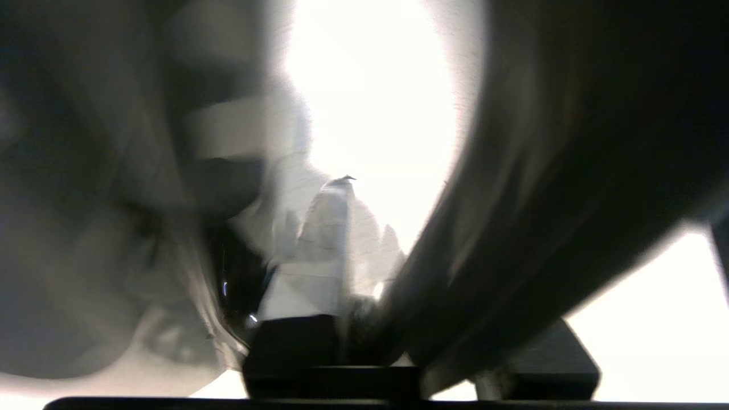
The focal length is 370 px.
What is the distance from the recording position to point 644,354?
0.825 feet

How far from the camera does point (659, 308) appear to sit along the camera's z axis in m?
0.267

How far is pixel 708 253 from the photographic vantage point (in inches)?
11.45

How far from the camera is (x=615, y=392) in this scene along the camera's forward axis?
9.40 inches

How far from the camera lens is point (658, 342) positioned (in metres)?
0.256

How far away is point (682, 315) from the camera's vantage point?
26.8 cm

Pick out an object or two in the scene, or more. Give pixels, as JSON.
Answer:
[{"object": "dark handle", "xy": [541, 228]}]

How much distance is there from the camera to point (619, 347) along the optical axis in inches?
9.84

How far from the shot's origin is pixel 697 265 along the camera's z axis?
0.940 feet
